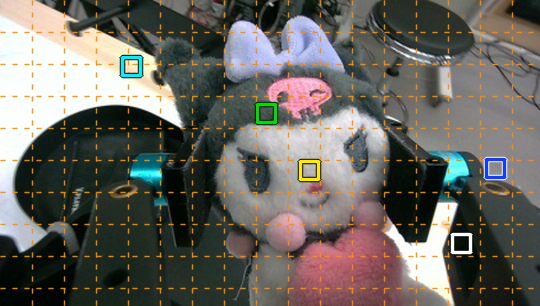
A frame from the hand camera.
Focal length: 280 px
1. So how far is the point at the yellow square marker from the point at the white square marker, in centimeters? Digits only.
4.4
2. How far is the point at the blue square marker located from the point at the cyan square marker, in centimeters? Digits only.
148.6
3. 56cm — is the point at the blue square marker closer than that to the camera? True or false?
False.
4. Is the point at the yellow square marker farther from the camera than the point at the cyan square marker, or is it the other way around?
point at the cyan square marker
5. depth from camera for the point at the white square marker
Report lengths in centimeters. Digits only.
7.1
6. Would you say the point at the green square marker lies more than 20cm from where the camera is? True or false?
False.
